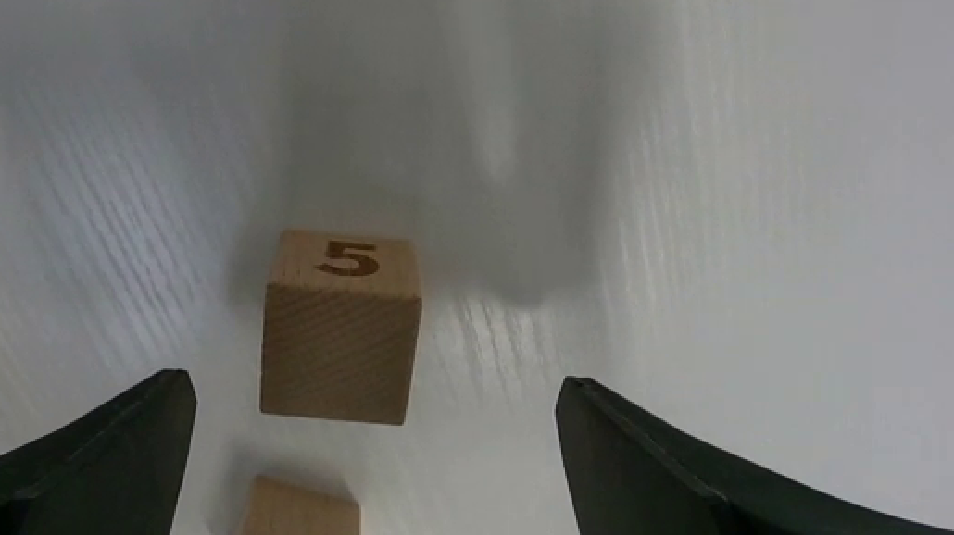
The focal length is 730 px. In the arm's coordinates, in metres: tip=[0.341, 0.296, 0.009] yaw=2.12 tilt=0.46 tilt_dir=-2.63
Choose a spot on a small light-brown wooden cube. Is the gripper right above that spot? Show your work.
Small light-brown wooden cube: at (341, 293)
Going straight down, the gripper lands at: (368, 397)
Gap right in the image ≈ -0.005 m
Gap up in the image ≈ 0.024 m
Image right, in the arm's axes = (cos(yaw), sin(yaw)) = (cos(2.12), sin(2.12)) = (-0.522, 0.853)
Image up, in the arm's axes = (-sin(yaw), cos(yaw)) = (-0.853, -0.522)
Move = gap right * image right + gap up * image up = -0.005 * (-0.522, 0.853) + 0.024 * (-0.853, -0.522) = (-0.018, -0.017) m
New position = tip + move = (0.341, 0.296) + (-0.018, -0.017) = (0.323, 0.279) m
Distance to move = sqrt((-0.018)^2 + (-0.017)^2) = 0.025 m
Lined up (within 0.02 m)? 0.025 >= 0.02, so no
